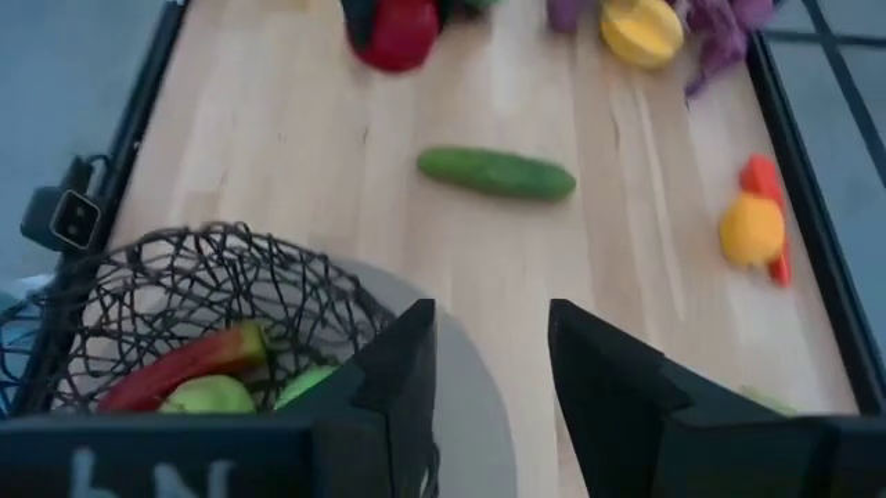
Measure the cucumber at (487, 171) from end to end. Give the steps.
Actual span ≈ 16.5 cm
Edge pixels: (416, 162), (575, 184)
Span in the image = √((575 - 416)² + (184 - 162)²) = 161 px
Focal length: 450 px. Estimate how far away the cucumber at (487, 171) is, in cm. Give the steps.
Distance from the camera = focal length · actual span / span in the image = 450 · 16.5 / 161 = 46.1 cm
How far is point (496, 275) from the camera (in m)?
0.44
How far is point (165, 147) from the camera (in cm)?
46.9
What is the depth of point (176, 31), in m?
0.53
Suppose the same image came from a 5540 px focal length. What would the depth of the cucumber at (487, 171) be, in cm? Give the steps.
Distance from the camera = focal length · actual span / span in the image = 5540 · 16.5 / 161 = 567.8 cm
